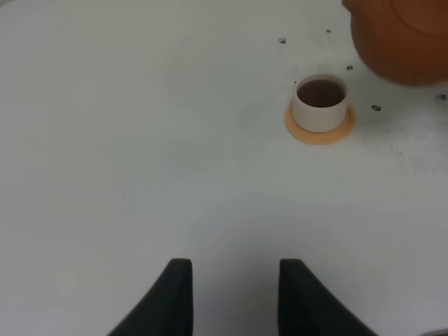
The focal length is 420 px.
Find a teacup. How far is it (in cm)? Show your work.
Pixel: (320, 104)
Edges: (320, 74), (320, 132)
Apparent size = 132 - 74 = 58 px
Real size: about 6.1 cm
Distance = focal length * real size / apparent size = 420 * 6.1 / 58 = 44.2 cm
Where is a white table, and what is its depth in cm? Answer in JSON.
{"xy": [141, 140], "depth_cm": 46.0}
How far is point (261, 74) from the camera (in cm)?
50.5
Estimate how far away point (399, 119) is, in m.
0.441
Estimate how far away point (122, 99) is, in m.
0.503
